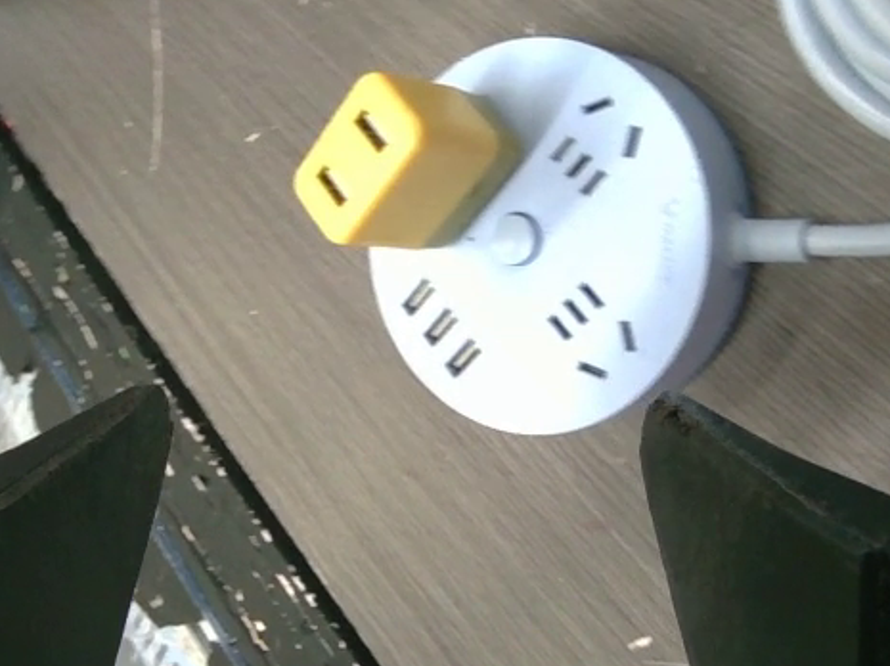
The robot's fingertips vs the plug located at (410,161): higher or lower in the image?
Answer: lower
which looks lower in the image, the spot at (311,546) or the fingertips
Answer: the spot at (311,546)
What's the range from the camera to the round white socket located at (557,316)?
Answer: about 21.9 centimeters
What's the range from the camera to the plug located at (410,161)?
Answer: about 19.3 centimeters
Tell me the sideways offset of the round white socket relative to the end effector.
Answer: 4.1 centimeters right
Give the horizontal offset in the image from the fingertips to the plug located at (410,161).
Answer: 0.2 centimeters right
